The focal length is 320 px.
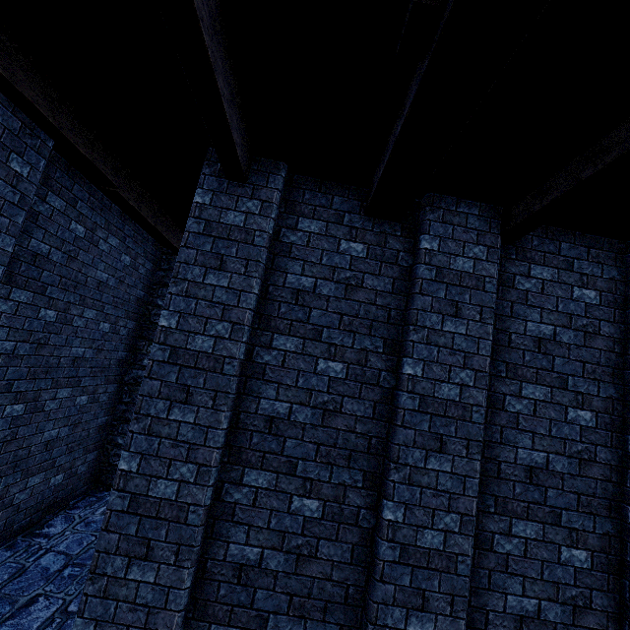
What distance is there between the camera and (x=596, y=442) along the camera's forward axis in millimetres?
3672

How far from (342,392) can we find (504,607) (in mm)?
2799

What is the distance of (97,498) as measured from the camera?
6.92 meters

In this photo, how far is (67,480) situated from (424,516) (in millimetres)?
6959

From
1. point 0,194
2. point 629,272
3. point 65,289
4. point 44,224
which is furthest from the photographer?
point 65,289

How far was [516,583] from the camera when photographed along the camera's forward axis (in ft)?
11.1

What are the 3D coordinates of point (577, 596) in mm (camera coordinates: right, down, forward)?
(2821, 3022, 3387)

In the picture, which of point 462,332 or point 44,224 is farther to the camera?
point 44,224

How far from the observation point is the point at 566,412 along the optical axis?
371cm

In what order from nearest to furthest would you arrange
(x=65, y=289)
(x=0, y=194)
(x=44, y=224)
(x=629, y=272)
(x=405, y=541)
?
(x=405, y=541) → (x=0, y=194) → (x=629, y=272) → (x=44, y=224) → (x=65, y=289)

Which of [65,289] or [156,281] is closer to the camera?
[65,289]

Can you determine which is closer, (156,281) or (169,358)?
(169,358)

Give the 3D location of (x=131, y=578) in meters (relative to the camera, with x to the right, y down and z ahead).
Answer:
(-1.77, 2.54, 3.04)

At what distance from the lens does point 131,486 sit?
3.17m

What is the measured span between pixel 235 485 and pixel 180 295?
2.16 meters

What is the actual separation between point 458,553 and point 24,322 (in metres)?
6.40

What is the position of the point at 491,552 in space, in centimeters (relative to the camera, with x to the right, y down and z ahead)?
(192, 258, 342)

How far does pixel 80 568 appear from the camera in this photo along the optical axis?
15.8 feet

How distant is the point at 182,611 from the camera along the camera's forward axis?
3041 mm

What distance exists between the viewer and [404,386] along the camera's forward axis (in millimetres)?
3477

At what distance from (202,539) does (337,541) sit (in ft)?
4.60

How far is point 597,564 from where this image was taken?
11.3 feet

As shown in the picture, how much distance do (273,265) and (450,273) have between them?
2.12m
